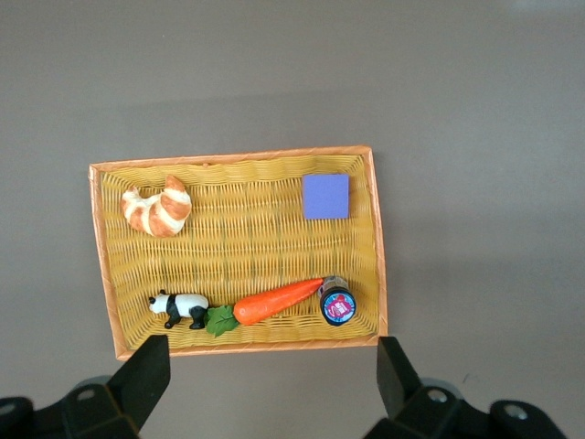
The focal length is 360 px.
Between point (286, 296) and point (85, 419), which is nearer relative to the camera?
point (85, 419)

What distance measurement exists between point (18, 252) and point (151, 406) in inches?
22.44

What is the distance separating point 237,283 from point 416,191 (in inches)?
12.41

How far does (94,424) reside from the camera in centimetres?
8.6

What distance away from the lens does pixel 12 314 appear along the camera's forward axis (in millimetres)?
562

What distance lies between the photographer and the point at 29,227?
21.72 inches

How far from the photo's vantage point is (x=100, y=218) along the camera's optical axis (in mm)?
493

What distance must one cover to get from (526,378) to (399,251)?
30.3 centimetres

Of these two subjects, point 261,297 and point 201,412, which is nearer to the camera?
point 261,297

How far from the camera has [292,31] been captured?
532 millimetres

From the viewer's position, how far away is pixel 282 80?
538 millimetres

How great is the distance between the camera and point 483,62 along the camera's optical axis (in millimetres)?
538

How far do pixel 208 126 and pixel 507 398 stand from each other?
65.5cm

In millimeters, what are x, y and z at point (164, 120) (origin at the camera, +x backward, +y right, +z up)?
(-541, -201, 158)

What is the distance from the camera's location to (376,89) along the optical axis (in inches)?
21.27

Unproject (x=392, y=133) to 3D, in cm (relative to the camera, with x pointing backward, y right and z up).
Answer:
(-54.6, 15.0, 13.9)

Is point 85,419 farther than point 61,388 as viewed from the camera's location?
No
